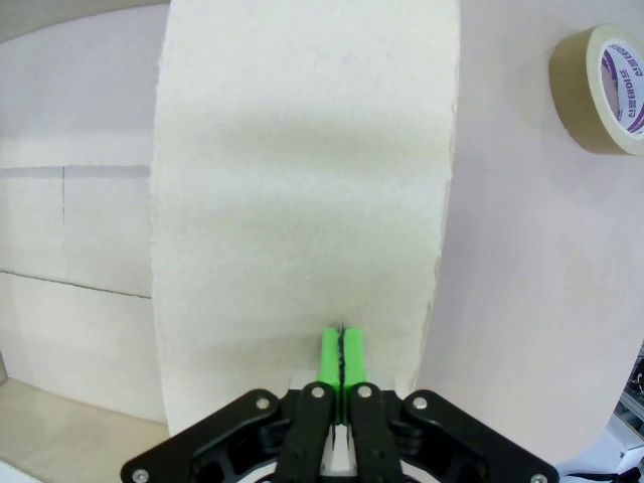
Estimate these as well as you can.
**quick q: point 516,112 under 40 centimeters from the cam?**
yes

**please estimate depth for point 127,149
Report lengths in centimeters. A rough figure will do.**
23 centimeters

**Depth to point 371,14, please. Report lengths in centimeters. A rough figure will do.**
11 centimeters

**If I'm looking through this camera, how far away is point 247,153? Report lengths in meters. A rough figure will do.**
0.13 meters

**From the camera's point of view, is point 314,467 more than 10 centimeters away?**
no

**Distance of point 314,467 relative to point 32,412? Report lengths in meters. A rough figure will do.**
0.33 meters

